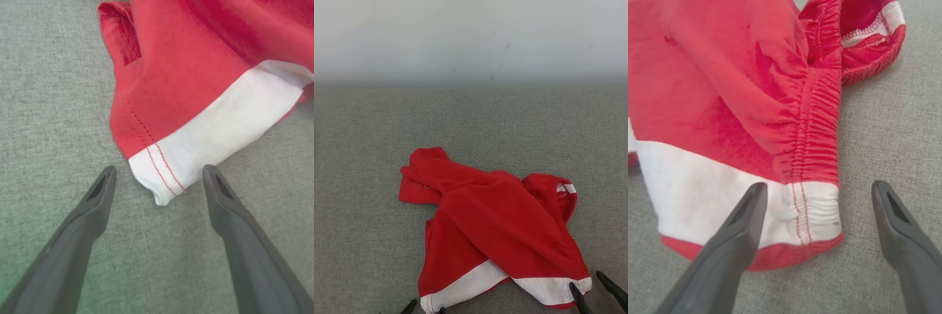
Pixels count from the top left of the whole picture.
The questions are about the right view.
Find the distance between the garment located at (727, 76) and the camera. A rough figure will do. 0.13 meters.
Find the distance between point (755, 281) and the camera. A rough figure will do. 0.11 meters.
Find the distance between point (931, 303) and the camera. A rough figure will do. 0.05 meters.
Find the distance between point (925, 178) and the camera. A rough figure will do. 0.12 meters.
Find the distance between point (892, 260) and the camera. A rough figure will do. 0.08 meters.
Find the distance between point (861, 294) and the camera. A rough figure will do. 0.10 meters.
If you stretched a string from point (755, 281) straight to point (892, 260), how long would it be? A rough figure will do. 0.06 meters.
